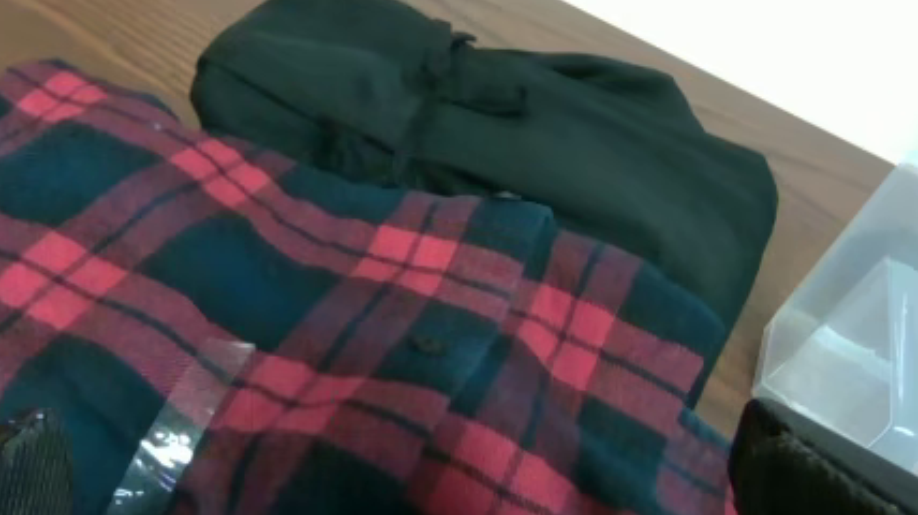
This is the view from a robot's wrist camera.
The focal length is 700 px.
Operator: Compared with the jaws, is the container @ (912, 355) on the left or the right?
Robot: Right
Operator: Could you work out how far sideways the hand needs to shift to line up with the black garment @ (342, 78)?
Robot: Left 2.0 centimeters
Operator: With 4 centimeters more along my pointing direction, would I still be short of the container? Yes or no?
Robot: Yes
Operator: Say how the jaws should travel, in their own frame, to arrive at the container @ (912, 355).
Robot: Right 14.9 centimeters, then down 5.4 centimeters, then forward 8.5 centimeters
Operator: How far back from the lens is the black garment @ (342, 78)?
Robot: 31.7 centimeters
